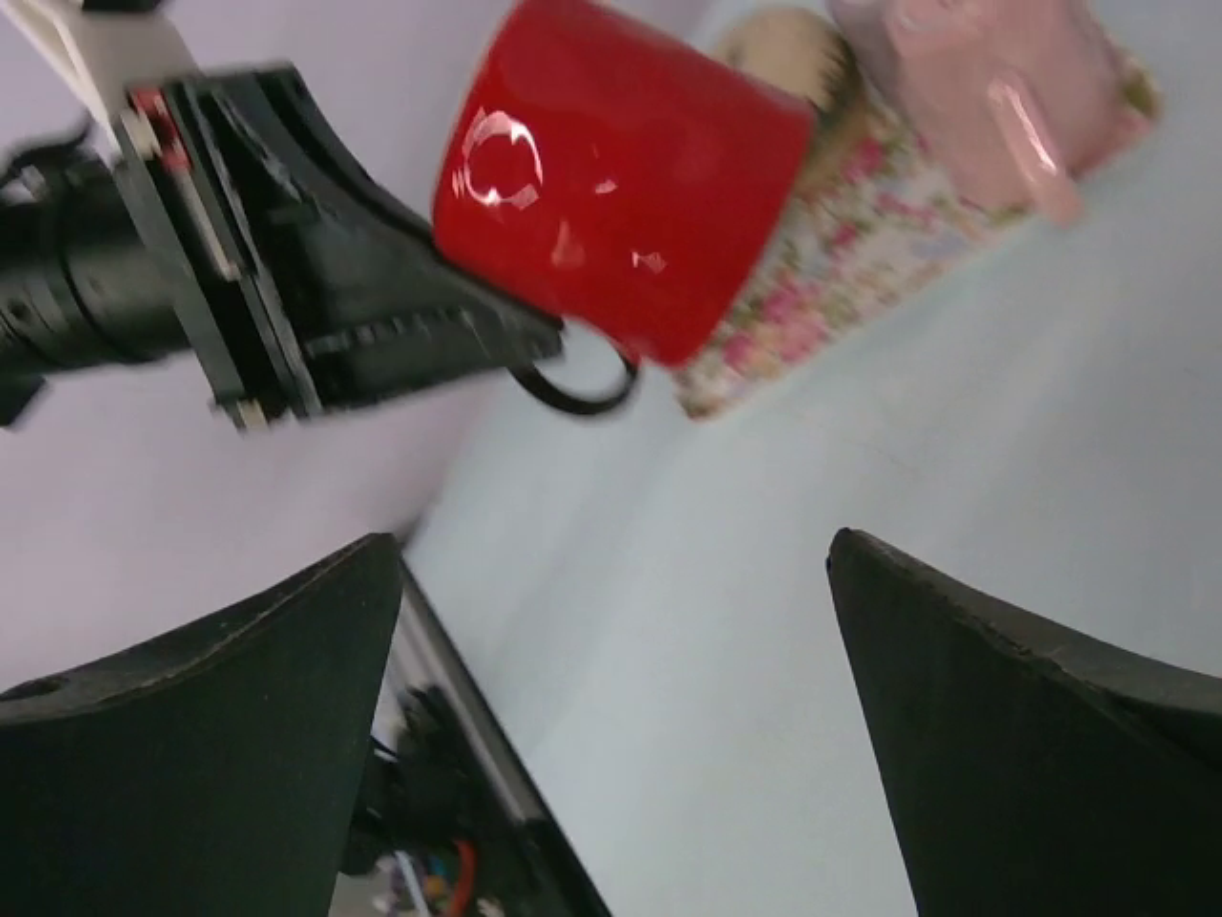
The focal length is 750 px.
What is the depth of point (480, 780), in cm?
53.6
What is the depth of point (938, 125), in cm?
34.1
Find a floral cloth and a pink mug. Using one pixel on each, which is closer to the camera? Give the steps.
Floral cloth: at (850, 249), depth: about 45.4 cm
Pink mug: at (1012, 96), depth: about 31.6 cm
Compare the depths: 31.6 < 45.4
Closer: pink mug
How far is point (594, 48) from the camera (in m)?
0.180
